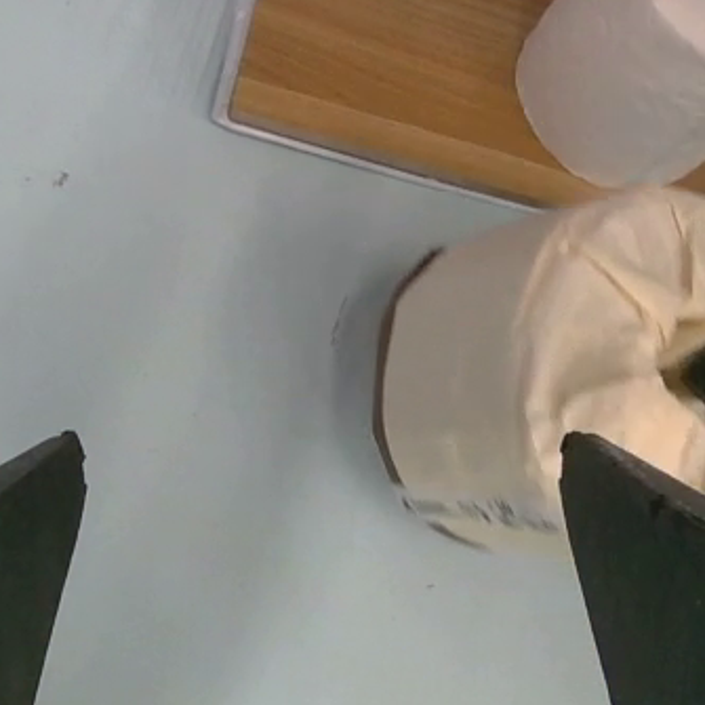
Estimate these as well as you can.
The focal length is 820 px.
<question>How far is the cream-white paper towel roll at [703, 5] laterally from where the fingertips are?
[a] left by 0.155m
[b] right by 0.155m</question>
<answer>[b]</answer>
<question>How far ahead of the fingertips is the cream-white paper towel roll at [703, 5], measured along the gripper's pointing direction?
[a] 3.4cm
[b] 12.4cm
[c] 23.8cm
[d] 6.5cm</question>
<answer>[c]</answer>
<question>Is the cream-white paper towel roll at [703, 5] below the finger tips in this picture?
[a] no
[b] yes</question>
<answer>[a]</answer>
